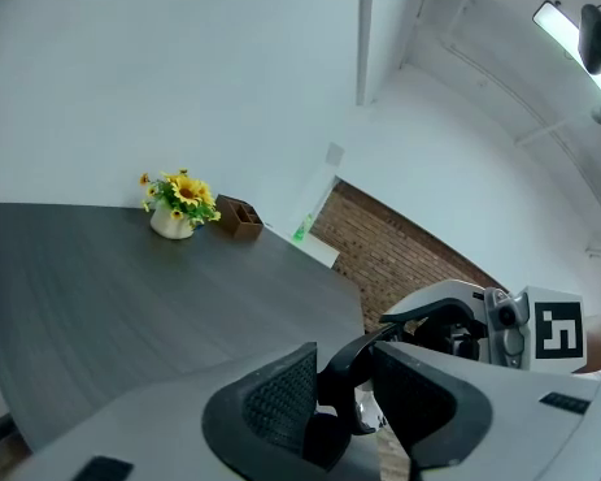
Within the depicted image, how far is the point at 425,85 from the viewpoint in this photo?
1505 millimetres

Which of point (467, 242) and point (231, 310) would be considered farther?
point (467, 242)

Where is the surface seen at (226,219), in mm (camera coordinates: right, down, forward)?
(-294, -85, 781)

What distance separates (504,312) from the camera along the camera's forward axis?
112 mm

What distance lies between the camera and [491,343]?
11.4cm

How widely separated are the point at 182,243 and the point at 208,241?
4.24 inches

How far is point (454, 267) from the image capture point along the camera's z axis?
5.658 ft

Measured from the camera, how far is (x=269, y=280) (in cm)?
61.6

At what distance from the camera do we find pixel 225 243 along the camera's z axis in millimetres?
685

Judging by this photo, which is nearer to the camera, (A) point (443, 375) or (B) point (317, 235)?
(A) point (443, 375)

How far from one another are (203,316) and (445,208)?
207.1 centimetres

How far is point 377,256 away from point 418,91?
1.852m

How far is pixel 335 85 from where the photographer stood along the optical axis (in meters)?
1.070

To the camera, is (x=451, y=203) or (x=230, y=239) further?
(x=451, y=203)

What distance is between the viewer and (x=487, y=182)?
1.417 m

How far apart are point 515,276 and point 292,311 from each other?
258.2 cm

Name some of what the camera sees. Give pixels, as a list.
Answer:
- brown box (239, 217)

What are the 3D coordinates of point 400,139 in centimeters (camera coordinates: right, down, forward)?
(93.7, -101.1, 164.1)
